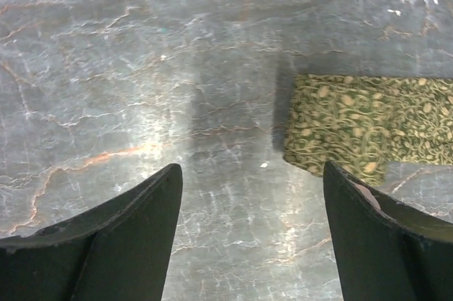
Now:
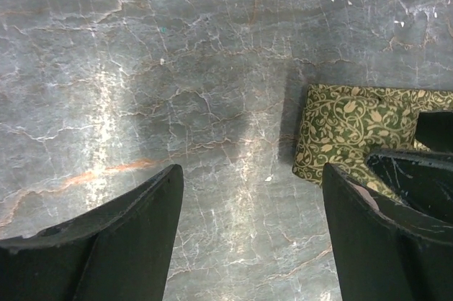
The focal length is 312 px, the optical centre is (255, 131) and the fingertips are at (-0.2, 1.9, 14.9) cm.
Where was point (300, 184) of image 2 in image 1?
[295, 171]
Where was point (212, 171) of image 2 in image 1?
[210, 156]
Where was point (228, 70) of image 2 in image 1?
[222, 64]
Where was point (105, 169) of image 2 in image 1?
[117, 152]
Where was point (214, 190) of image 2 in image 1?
[212, 174]
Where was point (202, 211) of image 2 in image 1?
[201, 193]
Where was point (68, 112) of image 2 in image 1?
[87, 102]
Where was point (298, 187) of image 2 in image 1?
[293, 174]
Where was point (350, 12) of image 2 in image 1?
[340, 4]
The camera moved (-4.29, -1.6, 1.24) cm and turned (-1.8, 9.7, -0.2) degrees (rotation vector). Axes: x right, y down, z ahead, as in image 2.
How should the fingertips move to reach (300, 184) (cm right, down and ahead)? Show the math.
In image 1: (295, 171)
Lens distortion: small
Without the rotation = (295, 171) rotated by (1.8, -9.7, 0.2) degrees = (242, 161)
Shift in x = 242 - 300 = -58 px
Pixels from centre = 242 - 255 = -13 px
Depth = (focal length * move right - pixels from centre * move ahead) / shift = (312 * (-4.29) - (-13) * 1.24) / (-58) = (-1338.48 - (-16.12)) / (-58) = -1322.36 / (-58) = 22.8 cm
Right of the camera = (x - centre x) * depth / focal length = (300 - 255) * 22.8 / 312 = 3.3 cm
Down from the camera = (y - centre y) * depth / focal length = (184 - 131) * 22.8 / 312 = 3.9 cm
Offset = (right, down, depth) - fingertips = (3.3, 3.9, 22.8) - (-0.2, 1.9, 14.9) = (3.5, 2.0, 7.9) cm
Between the fingers? no
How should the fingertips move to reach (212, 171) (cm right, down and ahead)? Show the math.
In image 1: (210, 156)
Lens distortion: small
Without the rotation = (210, 156) rotated by (1.8, -9.7, 0.2) degrees = (154, 147)
Shift in x = 154 - 212 = -58 px
Pixels from centre = 154 - 255 = -101 px
Depth = (focal length * move right - pixels from centre * move ahead) / shift = (312 * (-4.29) - (-101) * 1.24) / (-58) = (-1338.48 - (-125.24)) / (-58) = -1213.24 / (-58) = 20.9 cm
Right of the camera = (x - centre x) * depth / focal length = (212 - 255) * 20.9 / 312 = -2.9 cm
Down from the camera = (y - centre y) * depth / focal length = (171 - 131) * 20.9 / 312 = 2.7 cm
Offset = (right, down, depth) - fingertips = (-2.9, 2.7, 20.9) - (-0.2, 1.9, 14.9) = (-2.7, 0.8, 6.0) cm
Between the fingers? no
